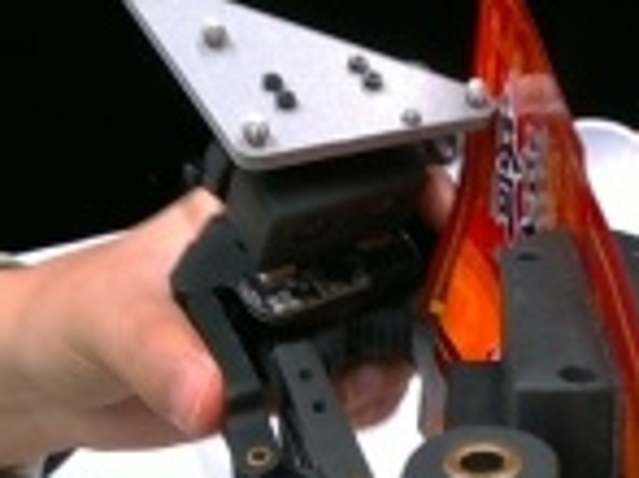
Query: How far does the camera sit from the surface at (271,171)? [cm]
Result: 22.3 cm
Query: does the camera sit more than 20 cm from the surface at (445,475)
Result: no
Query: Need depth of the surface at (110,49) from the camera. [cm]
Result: 121.6 cm
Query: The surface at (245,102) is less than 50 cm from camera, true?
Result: yes
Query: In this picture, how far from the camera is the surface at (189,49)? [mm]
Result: 216 mm
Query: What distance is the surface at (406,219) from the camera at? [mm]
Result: 249 mm
